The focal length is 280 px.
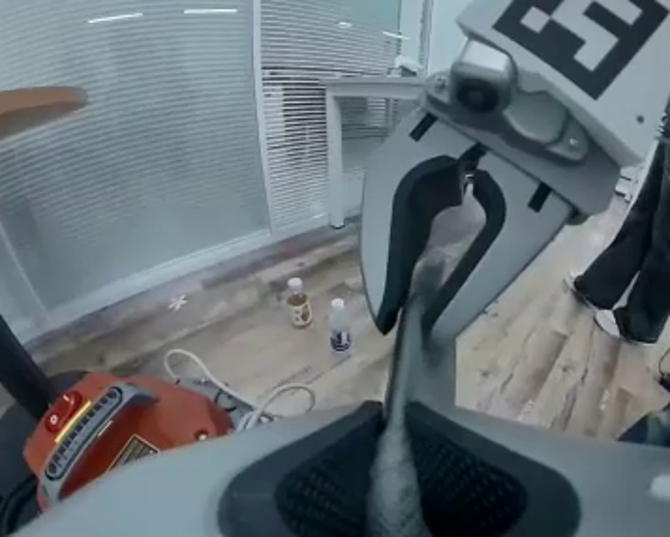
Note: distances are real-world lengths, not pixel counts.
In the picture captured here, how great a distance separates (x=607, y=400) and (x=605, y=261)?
50.9cm

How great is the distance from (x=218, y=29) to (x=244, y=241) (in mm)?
902

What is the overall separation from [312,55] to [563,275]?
1556 mm

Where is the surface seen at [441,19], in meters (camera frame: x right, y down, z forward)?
(0.601, -1.581, 1.338)

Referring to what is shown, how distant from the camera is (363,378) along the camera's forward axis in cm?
75.8

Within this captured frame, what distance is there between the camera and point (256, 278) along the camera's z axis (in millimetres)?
1190

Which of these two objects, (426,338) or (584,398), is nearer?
(426,338)

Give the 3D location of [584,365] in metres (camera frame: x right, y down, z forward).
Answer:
(0.784, 0.324, 0.664)

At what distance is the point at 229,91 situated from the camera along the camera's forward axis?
3.316 ft

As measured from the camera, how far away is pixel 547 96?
0.085 m

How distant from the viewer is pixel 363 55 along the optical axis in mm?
1233

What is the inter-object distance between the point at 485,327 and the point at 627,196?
2845 millimetres

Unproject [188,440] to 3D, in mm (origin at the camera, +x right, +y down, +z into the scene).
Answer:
(-136, 151, 226)

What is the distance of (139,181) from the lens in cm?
98.0

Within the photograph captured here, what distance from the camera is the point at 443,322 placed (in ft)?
0.406

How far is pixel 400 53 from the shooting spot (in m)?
1.344

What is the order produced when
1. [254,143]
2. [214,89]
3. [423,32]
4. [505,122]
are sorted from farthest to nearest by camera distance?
[423,32] → [254,143] → [214,89] → [505,122]

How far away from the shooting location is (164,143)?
38.25 inches

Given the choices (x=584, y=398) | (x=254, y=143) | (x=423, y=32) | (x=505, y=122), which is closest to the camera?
(x=505, y=122)

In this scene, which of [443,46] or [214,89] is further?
[443,46]

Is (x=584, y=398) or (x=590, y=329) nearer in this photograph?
(x=584, y=398)

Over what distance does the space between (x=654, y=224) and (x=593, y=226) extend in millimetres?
1262

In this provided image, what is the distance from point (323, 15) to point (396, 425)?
4.968 feet
